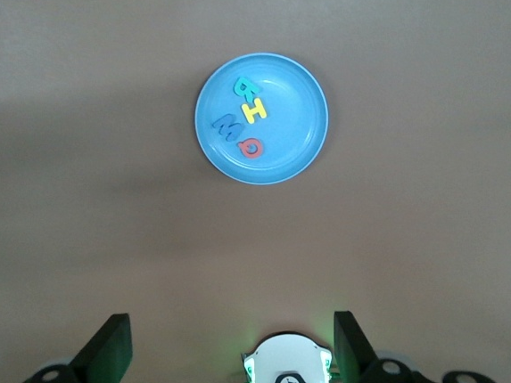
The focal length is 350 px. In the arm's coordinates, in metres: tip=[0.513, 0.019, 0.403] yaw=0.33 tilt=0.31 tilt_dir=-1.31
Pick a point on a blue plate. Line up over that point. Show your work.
Blue plate: pixel (260, 113)
Spot straight below the gripper: (250, 123)
Offset right in the image: about 0.016 m
Offset up in the image: about 0.015 m
Image right, in the arm's axes = (cos(yaw), sin(yaw)) = (cos(0.33), sin(0.33)) = (0.946, 0.324)
Image up, in the arm's axes = (-sin(yaw), cos(yaw)) = (-0.324, 0.946)
Move = offset right * image right + offset up * image up = 0.016 * (0.946, 0.324) + 0.015 * (-0.324, 0.946) = (0.010, 0.019) m
New position = tip + move = (0.513, 0.019) + (0.010, 0.019) = (0.523, 0.038) m
Distance to move = sqrt(0.010^2 + 0.019^2) = 0.021 m
Already lined up (within 0.02 m)? 0.021 >= 0.02, so no
